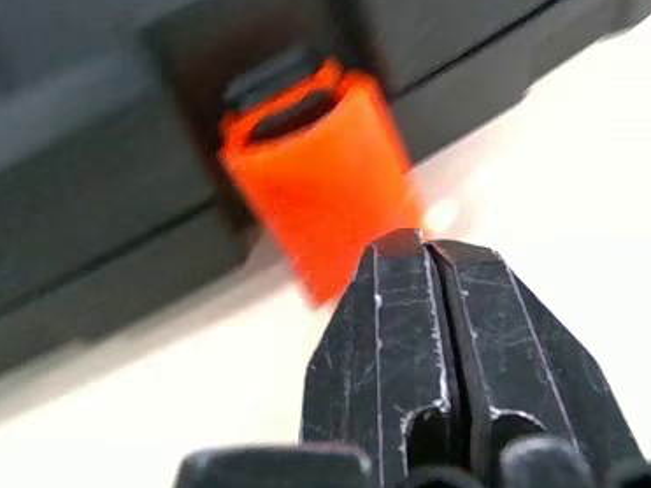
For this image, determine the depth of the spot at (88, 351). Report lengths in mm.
Roughly 152 millimetres.

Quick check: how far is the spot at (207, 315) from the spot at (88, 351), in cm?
Best guess: 2.7 centimetres.

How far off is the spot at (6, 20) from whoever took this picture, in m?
It's 0.126 metres away.

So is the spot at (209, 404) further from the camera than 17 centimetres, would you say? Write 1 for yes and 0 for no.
0

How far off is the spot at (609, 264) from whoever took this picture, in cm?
Roughly 13.9 centimetres from the viewpoint.

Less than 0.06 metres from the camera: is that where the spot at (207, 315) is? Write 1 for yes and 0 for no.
0

